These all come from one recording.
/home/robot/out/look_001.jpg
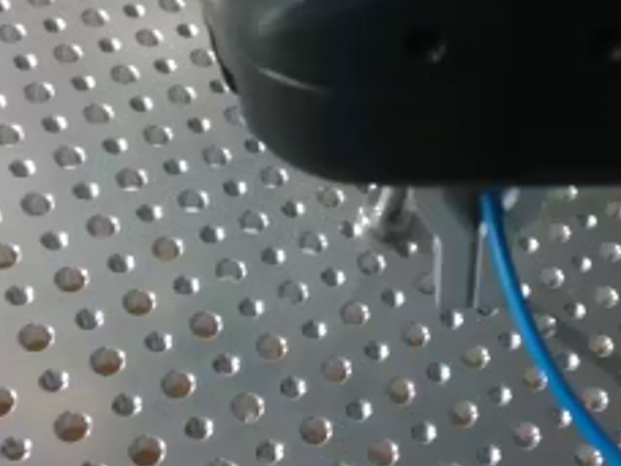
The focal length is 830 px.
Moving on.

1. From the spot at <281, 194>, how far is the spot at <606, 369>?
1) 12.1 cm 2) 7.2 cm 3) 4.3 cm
1)
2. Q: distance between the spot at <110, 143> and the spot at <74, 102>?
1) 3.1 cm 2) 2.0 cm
2)
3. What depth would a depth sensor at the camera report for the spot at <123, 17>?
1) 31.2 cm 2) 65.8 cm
1)
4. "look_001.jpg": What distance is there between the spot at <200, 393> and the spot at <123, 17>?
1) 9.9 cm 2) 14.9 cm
2)
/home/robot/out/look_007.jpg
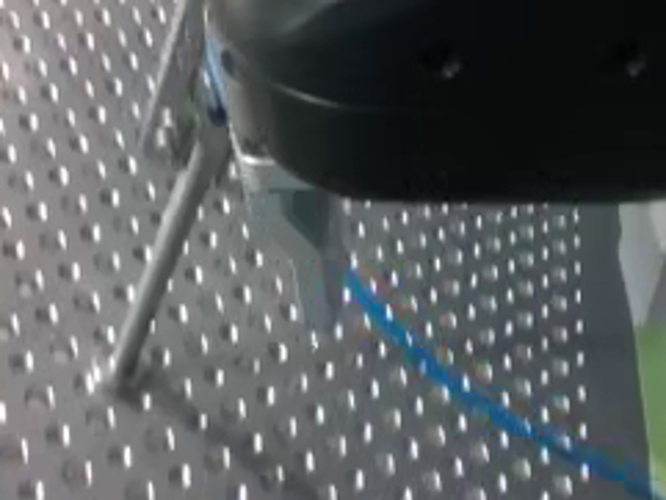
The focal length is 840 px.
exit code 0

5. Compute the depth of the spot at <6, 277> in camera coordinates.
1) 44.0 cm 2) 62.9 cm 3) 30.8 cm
3)
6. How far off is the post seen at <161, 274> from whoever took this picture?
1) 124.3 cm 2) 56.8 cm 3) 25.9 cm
3)
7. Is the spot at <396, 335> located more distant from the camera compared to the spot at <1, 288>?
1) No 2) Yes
2)
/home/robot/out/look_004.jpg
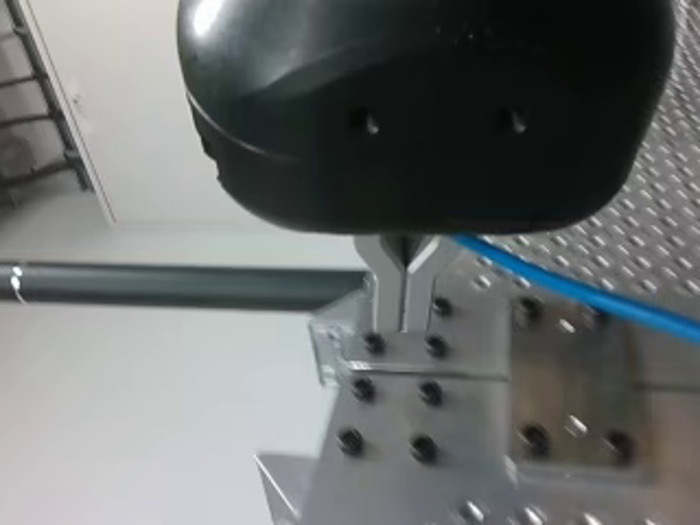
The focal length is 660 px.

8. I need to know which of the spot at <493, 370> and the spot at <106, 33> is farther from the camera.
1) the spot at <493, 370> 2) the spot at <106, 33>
2)
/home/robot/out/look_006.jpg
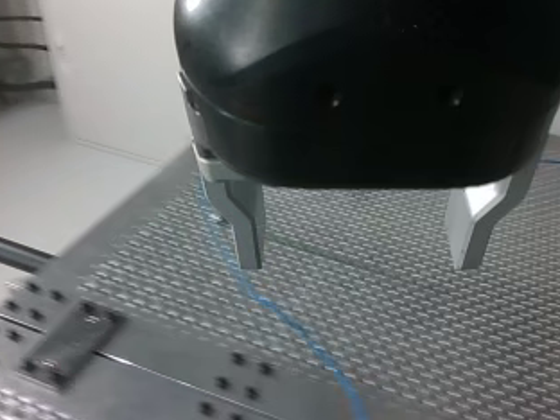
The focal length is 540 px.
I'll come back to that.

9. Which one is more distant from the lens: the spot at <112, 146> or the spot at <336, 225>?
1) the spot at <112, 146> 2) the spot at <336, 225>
1)
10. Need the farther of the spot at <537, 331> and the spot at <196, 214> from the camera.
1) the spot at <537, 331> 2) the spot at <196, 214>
2)
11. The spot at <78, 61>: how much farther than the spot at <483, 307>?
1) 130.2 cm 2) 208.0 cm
1)
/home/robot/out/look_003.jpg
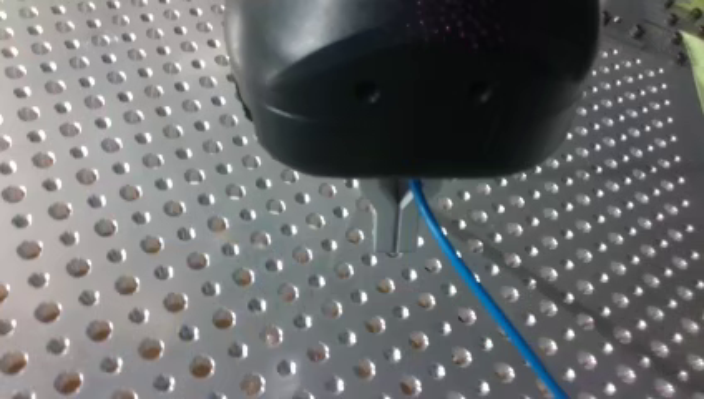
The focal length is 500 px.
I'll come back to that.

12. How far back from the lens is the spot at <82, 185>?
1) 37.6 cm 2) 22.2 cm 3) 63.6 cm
2)
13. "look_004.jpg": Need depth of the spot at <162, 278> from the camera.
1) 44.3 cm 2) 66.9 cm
1)
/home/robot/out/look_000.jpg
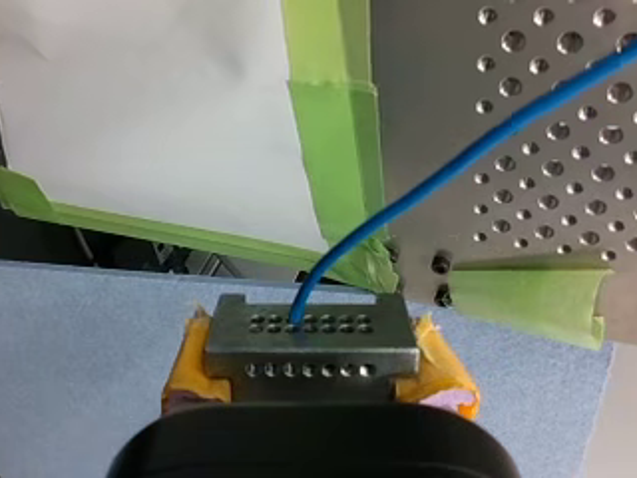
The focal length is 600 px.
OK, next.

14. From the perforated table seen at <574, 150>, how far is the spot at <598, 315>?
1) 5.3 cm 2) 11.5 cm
2)
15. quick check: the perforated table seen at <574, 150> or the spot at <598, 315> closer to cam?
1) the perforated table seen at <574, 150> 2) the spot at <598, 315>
1)
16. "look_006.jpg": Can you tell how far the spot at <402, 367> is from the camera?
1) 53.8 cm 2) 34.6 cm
1)
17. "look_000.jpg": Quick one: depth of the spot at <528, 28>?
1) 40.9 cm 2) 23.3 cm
2)
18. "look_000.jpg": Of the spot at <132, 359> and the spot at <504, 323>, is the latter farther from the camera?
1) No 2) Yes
1)
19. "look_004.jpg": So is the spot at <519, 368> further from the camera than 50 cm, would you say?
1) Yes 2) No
2)
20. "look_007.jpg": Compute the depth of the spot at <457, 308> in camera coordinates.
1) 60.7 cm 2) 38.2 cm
2)
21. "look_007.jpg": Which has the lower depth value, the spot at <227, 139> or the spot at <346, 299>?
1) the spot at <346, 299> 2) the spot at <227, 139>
2)
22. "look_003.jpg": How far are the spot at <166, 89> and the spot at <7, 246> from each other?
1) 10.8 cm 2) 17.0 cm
1)
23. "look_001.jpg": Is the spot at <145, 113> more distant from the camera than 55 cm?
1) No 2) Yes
1)
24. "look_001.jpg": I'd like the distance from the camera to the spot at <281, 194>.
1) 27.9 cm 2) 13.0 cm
1)
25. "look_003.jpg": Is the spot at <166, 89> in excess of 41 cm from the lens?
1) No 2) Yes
1)
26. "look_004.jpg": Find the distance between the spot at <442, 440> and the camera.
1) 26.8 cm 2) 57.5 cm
1)
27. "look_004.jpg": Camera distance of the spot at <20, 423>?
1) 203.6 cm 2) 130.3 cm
2)
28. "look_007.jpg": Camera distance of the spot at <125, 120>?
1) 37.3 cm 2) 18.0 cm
1)
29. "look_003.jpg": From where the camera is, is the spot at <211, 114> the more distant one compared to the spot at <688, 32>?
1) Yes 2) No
2)
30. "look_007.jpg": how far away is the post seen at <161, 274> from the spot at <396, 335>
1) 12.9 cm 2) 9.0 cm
1)
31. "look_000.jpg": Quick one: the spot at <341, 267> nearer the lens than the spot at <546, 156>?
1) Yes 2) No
2)
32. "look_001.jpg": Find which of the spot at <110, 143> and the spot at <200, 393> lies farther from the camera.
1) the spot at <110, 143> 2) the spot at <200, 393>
1)
